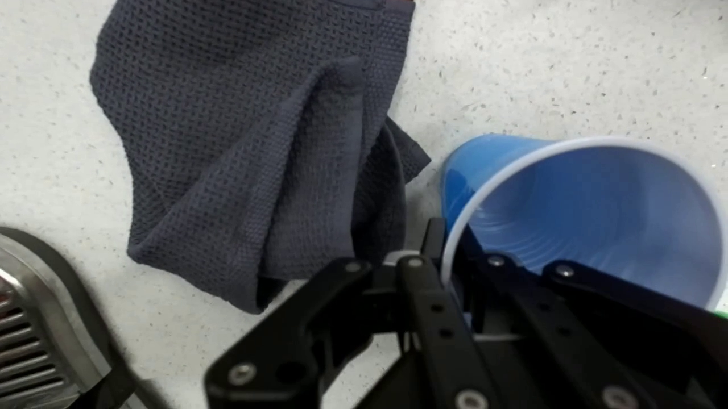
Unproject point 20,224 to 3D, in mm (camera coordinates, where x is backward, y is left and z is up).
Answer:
(-286, 237, -14)

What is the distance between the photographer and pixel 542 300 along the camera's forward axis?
3.95 inches

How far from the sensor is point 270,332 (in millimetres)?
98

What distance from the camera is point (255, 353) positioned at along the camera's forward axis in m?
0.09

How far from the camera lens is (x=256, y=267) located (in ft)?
0.70

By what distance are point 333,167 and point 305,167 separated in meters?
0.02

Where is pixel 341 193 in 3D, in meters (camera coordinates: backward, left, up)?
(-0.193, 0.012, 0.005)

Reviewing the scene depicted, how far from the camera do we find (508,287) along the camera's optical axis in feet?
0.36

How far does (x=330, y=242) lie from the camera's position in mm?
189

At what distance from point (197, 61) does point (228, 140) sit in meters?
0.04

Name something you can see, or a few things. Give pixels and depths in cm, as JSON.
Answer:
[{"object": "blue cup", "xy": [602, 198], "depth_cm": 19.2}, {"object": "crumpled dark grey cloth", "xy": [239, 142], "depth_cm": 21.6}]

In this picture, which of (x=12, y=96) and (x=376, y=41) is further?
(x=12, y=96)

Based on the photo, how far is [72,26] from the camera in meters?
0.24

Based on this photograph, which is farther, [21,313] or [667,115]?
[21,313]

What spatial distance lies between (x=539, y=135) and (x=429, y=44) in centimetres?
8.0

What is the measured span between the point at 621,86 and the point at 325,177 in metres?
0.17

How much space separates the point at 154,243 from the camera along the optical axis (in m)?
0.23

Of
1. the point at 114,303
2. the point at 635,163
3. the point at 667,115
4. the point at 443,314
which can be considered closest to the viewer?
the point at 443,314
